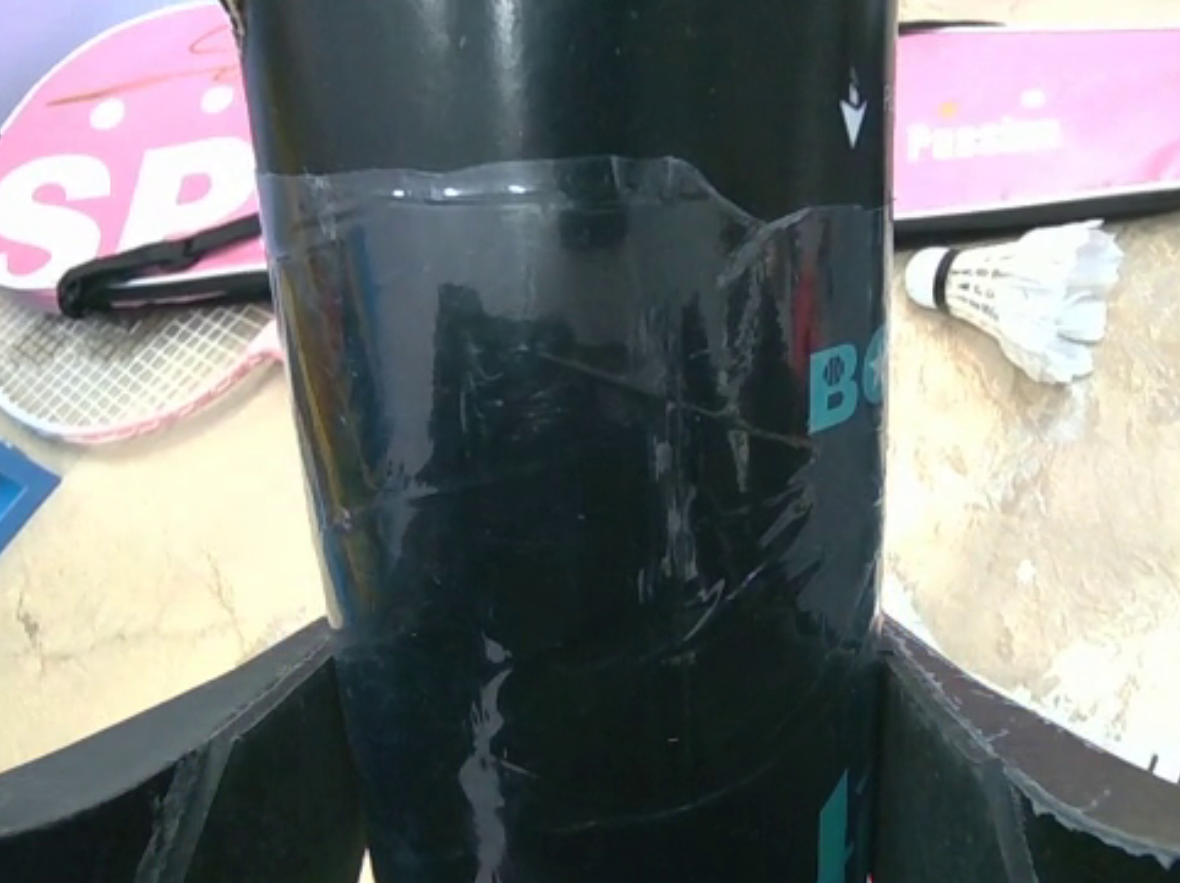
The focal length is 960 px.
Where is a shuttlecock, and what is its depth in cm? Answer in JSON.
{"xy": [1036, 294], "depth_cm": 36.6}
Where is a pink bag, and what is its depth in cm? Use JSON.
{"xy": [1031, 125], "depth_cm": 44.0}
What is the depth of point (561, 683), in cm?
8.7
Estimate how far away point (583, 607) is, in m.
0.09
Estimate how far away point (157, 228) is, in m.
0.52
